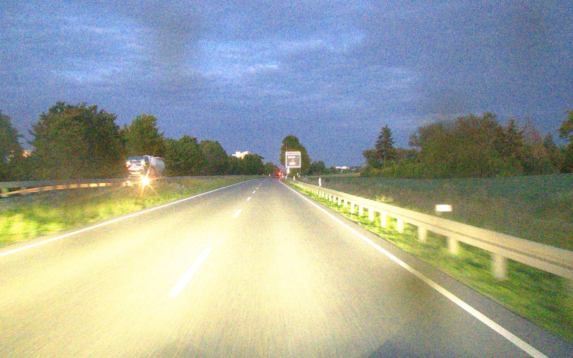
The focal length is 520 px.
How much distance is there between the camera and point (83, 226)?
14.5 metres

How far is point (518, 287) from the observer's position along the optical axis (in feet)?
23.5

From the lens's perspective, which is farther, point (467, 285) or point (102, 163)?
point (102, 163)

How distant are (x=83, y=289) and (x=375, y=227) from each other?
10.1 meters

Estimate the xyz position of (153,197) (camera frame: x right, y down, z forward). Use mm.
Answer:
(-7033, 934, 27458)

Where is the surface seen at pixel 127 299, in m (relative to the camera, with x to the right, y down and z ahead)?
(-1.95, 1.41, 6.38)

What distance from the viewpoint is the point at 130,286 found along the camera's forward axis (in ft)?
23.4

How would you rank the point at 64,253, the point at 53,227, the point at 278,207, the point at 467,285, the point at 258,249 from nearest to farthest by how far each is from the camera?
the point at 467,285
the point at 64,253
the point at 258,249
the point at 53,227
the point at 278,207

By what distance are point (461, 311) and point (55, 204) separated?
14.8m

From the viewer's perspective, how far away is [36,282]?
7.21 m

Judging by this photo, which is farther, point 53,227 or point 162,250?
point 53,227

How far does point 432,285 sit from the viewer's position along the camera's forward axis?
23.9 feet

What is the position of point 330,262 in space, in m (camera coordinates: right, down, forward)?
(0.77, 1.40, 9.23)

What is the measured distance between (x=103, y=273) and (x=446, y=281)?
16.8 ft

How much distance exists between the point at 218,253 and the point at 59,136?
4615 centimetres

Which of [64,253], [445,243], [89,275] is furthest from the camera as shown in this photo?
[445,243]

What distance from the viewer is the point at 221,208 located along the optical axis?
23240 millimetres

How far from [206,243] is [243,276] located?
3819 mm

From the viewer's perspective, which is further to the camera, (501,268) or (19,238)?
(19,238)

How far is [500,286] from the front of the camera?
7248 mm

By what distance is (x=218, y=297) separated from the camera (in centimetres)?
674

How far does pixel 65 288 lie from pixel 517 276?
259 inches

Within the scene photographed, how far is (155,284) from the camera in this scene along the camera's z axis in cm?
733
